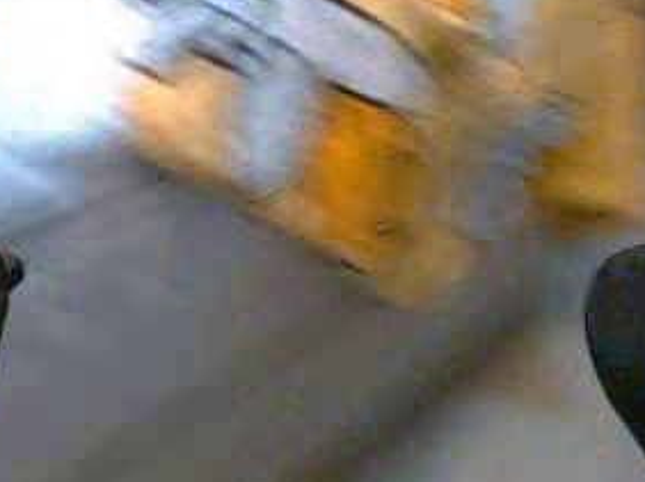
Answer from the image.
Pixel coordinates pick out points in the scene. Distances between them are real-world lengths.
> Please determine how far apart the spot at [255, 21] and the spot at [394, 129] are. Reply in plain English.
Measured point to point, the spot at [255, 21] and the spot at [394, 129] are 135 mm apart.
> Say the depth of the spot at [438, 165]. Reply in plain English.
The distance from the camera to the spot at [438, 165] is 744 mm.
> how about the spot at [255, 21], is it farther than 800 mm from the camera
no
